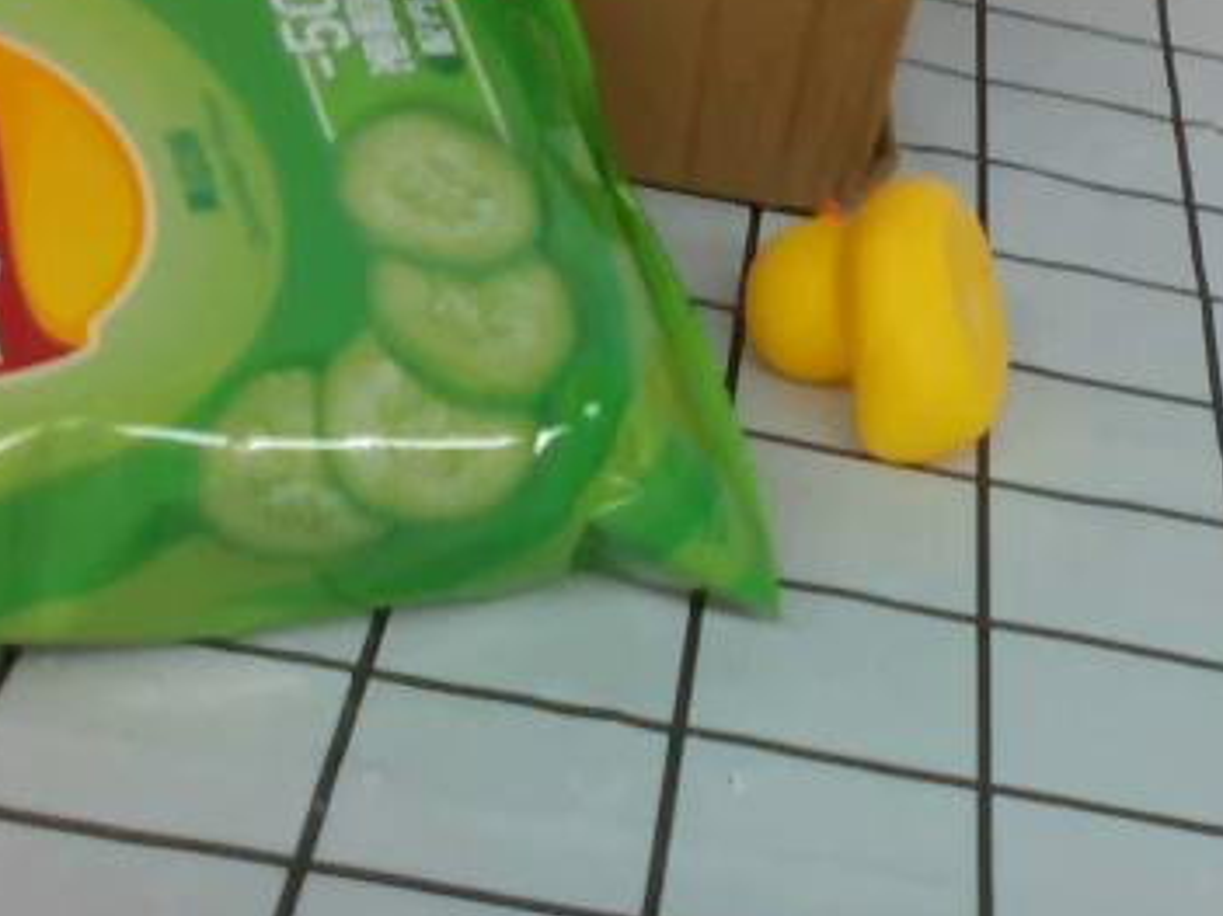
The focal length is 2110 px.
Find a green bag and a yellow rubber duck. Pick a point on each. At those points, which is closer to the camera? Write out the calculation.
Green bag: pixel (179, 280), depth ~ 29.0 cm
Yellow rubber duck: pixel (876, 297), depth ~ 36.7 cm
Comparison: 29.0 < 36.7
Closer to the camera: green bag
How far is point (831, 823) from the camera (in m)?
0.315
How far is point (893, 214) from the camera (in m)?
0.373
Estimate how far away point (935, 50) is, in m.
0.507
